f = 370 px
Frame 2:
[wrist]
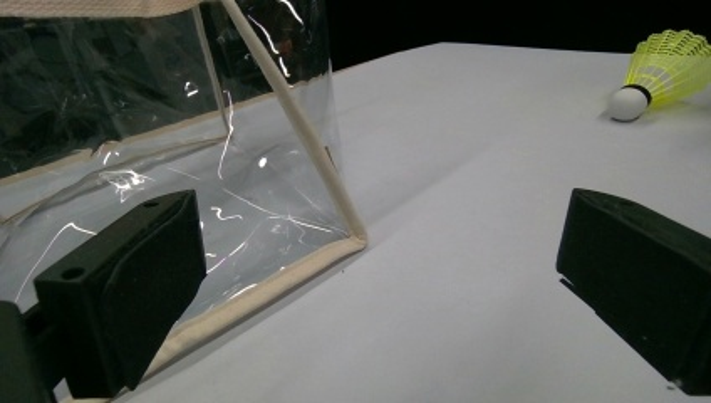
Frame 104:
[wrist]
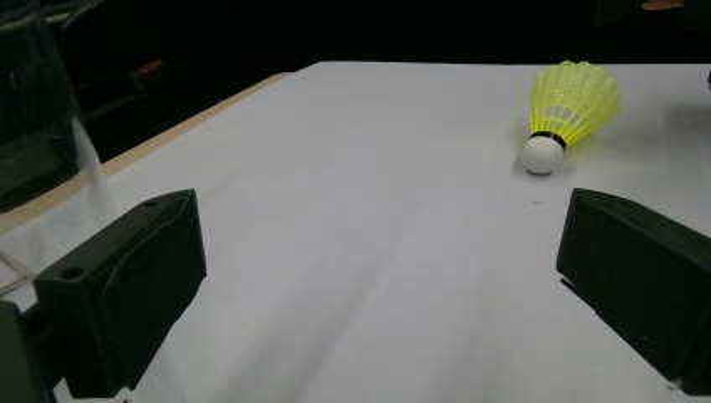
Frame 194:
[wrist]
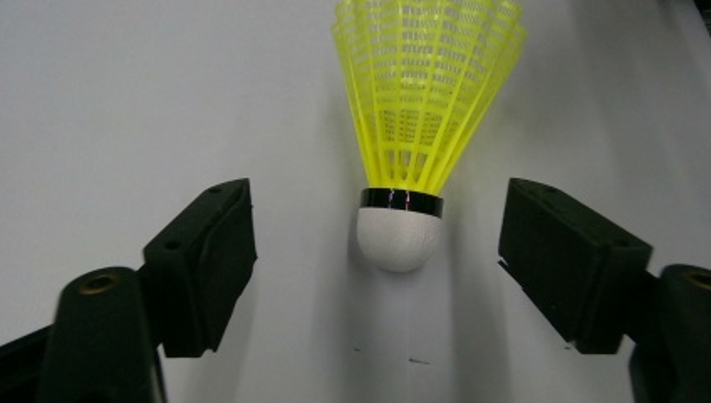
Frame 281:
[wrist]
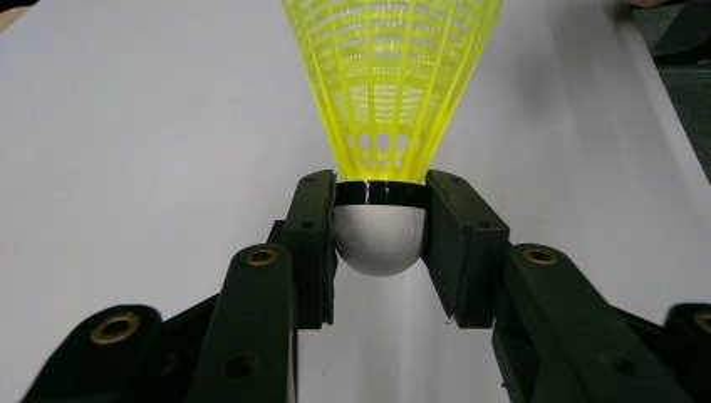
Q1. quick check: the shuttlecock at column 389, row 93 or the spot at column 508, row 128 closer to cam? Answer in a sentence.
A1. Of the spot at column 508, row 128 and the shuttlecock at column 389, row 93, the one nearer the lens is the shuttlecock at column 389, row 93.

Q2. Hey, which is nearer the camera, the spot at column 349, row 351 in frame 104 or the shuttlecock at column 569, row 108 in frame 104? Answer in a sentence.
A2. In the depth comparison of the spot at column 349, row 351 in frame 104 and the shuttlecock at column 569, row 108 in frame 104, the closer one is the spot at column 349, row 351 in frame 104.

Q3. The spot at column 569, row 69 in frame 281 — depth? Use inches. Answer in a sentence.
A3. Relative to the camera, the spot at column 569, row 69 in frame 281 sits at a depth of 8.3 inches.

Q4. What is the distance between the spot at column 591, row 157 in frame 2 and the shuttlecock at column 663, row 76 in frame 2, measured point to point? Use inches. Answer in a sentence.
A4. The distance from the spot at column 591, row 157 in frame 2 to the shuttlecock at column 663, row 76 in frame 2 is 4.5 inches.

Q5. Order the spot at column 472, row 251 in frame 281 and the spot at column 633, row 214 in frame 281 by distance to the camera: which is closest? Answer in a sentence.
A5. Depth-wise, of the spot at column 472, row 251 in frame 281 and the spot at column 633, row 214 in frame 281, the nearer is the spot at column 472, row 251 in frame 281.

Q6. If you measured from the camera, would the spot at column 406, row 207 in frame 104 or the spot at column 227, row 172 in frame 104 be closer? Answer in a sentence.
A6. Between the spot at column 406, row 207 in frame 104 and the spot at column 227, row 172 in frame 104, the one more in the foreground is the spot at column 406, row 207 in frame 104.

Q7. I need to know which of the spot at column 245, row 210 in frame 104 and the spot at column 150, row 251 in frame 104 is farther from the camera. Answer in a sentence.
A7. Between the spot at column 245, row 210 in frame 104 and the spot at column 150, row 251 in frame 104, the object deeper in the scene is the spot at column 245, row 210 in frame 104.

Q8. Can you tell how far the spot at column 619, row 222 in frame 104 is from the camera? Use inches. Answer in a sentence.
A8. The camera sees the spot at column 619, row 222 in frame 104 at a depth of 2.8 inches.

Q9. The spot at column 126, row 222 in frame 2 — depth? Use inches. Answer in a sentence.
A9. By my estimate, the spot at column 126, row 222 in frame 2 is 2.9 inches from the camera.

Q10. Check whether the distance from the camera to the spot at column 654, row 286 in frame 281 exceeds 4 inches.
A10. Yep.

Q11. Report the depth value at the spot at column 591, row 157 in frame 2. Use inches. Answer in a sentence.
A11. The picture puts the spot at column 591, row 157 in frame 2 at a depth of 10.8 inches.

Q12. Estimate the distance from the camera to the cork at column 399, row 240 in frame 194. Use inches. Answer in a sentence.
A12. The z-distance from the camera to the cork at column 399, row 240 in frame 194 is 4.3 inches.

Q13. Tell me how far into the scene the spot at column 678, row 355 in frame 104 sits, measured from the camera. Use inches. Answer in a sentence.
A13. The range from the camera to the spot at column 678, row 355 in frame 104 is 2.4 inches.

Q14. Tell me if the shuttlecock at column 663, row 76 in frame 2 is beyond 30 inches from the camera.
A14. Nope.

